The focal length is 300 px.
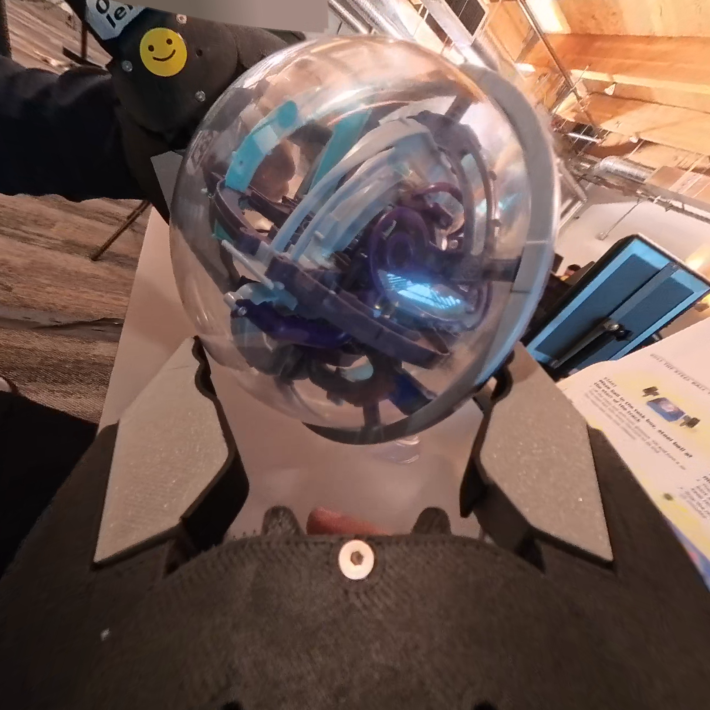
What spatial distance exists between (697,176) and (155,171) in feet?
20.89

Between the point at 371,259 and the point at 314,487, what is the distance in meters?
0.26

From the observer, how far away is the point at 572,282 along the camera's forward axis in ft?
8.68

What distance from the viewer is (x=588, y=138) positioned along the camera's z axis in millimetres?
4942

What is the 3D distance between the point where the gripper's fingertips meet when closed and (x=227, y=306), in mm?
66

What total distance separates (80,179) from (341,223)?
334 millimetres

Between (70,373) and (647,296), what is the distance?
162.9cm

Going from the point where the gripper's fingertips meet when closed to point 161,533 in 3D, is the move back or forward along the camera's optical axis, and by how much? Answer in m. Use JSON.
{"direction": "back", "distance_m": 0.096}

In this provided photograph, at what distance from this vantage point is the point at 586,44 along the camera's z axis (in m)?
3.88

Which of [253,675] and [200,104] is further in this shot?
[200,104]

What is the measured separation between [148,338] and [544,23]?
6.66 m

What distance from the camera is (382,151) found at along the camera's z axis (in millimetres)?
92

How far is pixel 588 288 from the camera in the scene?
0.63 metres

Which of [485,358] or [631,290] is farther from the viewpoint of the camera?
[631,290]

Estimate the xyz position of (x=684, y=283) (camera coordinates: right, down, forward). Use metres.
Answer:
(0.690, -0.151, 0.624)

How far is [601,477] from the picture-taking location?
6.8 centimetres

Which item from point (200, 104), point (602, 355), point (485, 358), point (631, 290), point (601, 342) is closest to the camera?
point (485, 358)

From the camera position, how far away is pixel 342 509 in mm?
290

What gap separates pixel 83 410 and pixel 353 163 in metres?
1.22

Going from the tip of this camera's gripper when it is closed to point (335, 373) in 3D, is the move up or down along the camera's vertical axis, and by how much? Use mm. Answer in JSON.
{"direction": "down", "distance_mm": 20}

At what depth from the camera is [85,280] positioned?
4.282 feet

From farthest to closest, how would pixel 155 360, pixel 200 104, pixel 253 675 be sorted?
pixel 155 360 > pixel 200 104 > pixel 253 675

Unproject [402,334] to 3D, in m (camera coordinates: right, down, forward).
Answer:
(0.015, -0.006, 0.093)

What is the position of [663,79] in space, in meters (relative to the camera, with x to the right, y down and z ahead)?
(3.331, -2.968, 3.212)

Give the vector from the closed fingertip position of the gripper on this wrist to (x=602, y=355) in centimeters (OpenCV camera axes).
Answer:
(60.3, 1.6, 57.2)

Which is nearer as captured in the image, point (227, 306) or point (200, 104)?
point (227, 306)

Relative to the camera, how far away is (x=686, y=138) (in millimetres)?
3895
